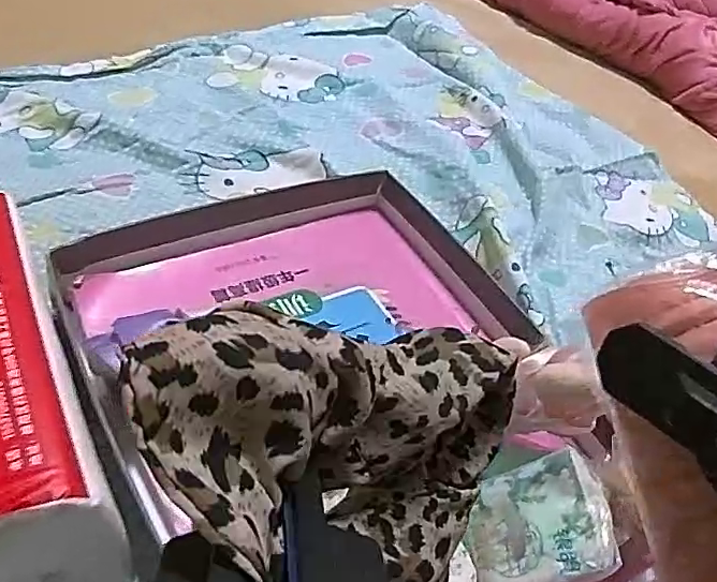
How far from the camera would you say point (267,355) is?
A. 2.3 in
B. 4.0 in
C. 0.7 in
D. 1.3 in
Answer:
B
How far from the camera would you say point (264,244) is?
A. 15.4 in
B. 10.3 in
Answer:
A
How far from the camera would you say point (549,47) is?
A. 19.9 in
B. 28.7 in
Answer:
B
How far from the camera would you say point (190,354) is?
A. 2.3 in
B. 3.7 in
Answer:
B
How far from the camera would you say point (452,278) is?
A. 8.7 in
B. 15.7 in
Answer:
B
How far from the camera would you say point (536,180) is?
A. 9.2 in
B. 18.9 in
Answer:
B
